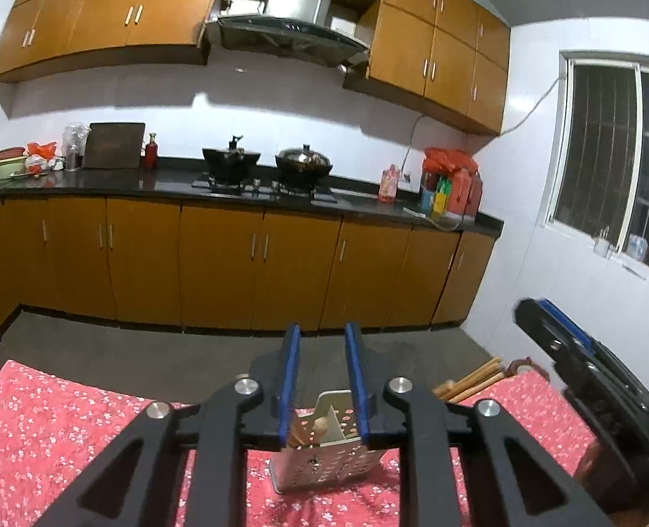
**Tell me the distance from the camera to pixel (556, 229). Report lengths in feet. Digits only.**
4.4

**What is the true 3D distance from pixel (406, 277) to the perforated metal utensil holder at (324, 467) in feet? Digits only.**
4.8

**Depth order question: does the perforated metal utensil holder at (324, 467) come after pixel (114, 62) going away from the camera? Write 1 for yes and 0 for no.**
0

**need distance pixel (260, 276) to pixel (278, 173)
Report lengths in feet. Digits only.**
2.2

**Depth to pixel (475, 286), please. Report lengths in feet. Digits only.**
6.1

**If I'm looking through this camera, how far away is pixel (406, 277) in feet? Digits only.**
5.4

